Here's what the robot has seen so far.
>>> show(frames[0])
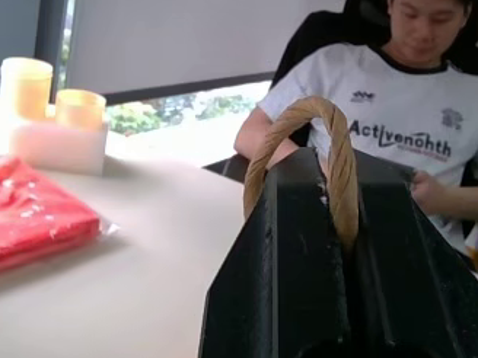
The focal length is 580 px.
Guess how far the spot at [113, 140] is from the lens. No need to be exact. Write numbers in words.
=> Eighty centimetres
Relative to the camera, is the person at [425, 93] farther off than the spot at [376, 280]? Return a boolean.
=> True
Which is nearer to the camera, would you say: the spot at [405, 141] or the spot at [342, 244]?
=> The spot at [342, 244]
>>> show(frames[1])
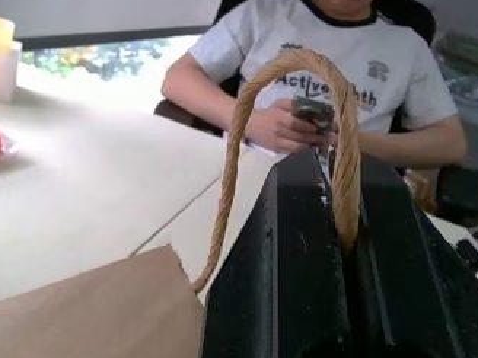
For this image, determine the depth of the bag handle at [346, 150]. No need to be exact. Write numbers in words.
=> Seven centimetres
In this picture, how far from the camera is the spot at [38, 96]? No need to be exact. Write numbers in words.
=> Seventy-three centimetres
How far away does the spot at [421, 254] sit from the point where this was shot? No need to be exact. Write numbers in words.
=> Seven centimetres
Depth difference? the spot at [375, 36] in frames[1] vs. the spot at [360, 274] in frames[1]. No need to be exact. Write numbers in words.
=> One hundred eight centimetres
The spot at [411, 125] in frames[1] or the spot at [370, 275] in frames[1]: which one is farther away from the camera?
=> The spot at [411, 125] in frames[1]
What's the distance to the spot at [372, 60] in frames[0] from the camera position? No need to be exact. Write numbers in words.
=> One hundred fifteen centimetres
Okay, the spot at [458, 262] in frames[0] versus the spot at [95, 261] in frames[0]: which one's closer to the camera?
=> The spot at [458, 262] in frames[0]
